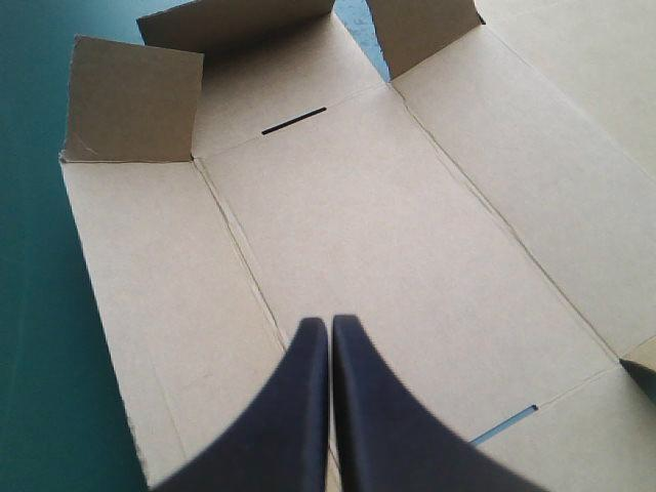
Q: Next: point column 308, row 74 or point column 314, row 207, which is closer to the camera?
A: point column 314, row 207
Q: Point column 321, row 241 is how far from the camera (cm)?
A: 36.0
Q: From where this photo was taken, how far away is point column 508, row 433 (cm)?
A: 28.9
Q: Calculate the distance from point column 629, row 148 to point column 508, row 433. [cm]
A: 23.5
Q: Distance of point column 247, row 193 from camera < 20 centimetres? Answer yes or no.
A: no
